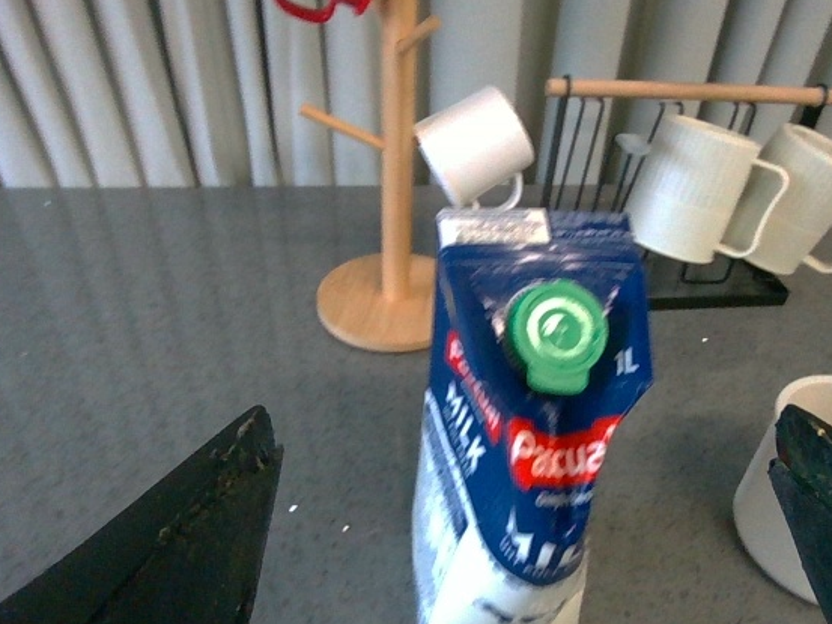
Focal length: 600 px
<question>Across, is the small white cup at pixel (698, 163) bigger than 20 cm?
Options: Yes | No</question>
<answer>No</answer>
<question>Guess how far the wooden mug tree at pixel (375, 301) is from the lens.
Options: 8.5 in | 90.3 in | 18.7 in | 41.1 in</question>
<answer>18.7 in</answer>
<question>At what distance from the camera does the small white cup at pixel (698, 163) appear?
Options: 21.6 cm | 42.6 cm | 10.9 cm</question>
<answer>42.6 cm</answer>
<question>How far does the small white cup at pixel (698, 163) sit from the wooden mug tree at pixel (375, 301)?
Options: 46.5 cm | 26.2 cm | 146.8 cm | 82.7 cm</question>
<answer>26.2 cm</answer>
